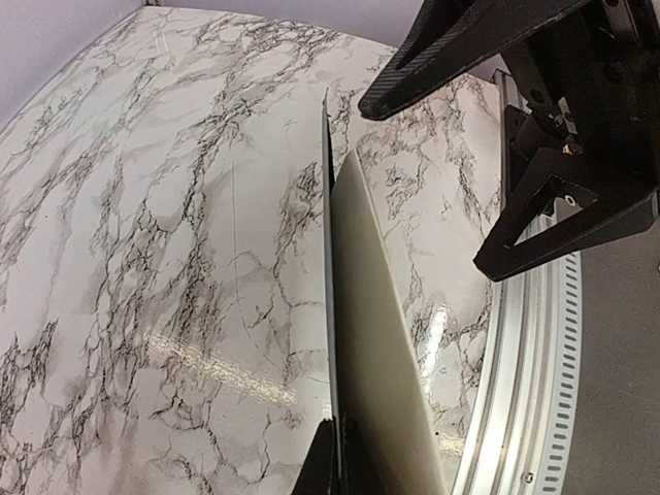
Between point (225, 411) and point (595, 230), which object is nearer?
point (595, 230)

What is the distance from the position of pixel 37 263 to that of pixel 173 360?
19.3 cm

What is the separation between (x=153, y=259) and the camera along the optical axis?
0.290 metres

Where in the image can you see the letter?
(376, 330)

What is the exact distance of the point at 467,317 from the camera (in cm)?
30.3

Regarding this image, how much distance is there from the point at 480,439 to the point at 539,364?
100 millimetres

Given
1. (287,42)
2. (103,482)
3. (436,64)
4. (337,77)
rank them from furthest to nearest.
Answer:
(287,42)
(337,77)
(103,482)
(436,64)

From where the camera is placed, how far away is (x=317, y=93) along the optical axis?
41.3 cm

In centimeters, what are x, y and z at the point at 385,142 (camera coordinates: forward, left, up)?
(38.6, -5.6, 12.9)

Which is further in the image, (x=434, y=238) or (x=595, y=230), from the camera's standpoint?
(x=434, y=238)

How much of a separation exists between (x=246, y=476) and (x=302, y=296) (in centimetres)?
15.7

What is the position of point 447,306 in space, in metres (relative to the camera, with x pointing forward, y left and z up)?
(0.306, -0.101, -0.047)

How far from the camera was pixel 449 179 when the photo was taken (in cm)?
37.4

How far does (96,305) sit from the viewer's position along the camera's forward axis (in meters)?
0.263

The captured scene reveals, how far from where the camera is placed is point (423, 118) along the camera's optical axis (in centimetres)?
41.7

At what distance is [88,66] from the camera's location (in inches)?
16.15

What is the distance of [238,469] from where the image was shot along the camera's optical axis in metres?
0.225

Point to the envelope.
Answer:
[328, 237]

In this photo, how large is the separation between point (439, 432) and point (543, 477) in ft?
0.423
